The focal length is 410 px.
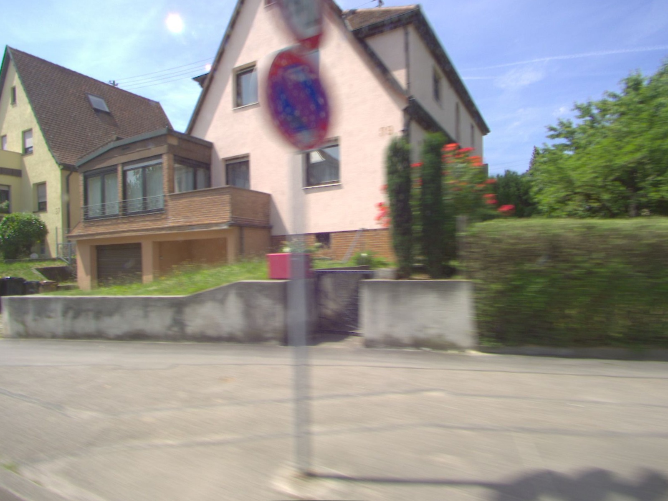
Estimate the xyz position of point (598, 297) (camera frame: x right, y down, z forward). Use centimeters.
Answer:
(336, 58, 535)

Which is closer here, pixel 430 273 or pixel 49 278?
pixel 430 273

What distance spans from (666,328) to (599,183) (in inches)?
315

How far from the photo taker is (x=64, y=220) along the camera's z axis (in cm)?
1866

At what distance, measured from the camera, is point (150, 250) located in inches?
518

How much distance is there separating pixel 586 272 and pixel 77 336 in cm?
755

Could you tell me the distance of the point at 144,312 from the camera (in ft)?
20.8

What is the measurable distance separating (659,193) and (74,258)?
21323 millimetres

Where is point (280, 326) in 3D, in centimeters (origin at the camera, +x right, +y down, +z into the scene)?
(-78, 107, 597)

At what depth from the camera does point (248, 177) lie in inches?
549

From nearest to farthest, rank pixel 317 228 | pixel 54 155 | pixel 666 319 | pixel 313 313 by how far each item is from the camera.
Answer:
pixel 666 319 → pixel 313 313 → pixel 317 228 → pixel 54 155

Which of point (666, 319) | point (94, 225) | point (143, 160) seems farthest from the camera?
point (94, 225)

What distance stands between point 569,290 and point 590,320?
55 cm

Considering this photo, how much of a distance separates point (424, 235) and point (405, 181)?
0.80m

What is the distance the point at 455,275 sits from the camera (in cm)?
691

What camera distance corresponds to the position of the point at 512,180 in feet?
91.8

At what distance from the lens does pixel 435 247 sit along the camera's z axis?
5977mm

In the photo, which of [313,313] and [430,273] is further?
[313,313]

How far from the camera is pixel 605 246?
5266 millimetres

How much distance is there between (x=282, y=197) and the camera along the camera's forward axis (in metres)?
12.7

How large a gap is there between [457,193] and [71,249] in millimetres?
15450

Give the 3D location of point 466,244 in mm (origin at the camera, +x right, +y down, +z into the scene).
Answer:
(1802, -78, 5682)
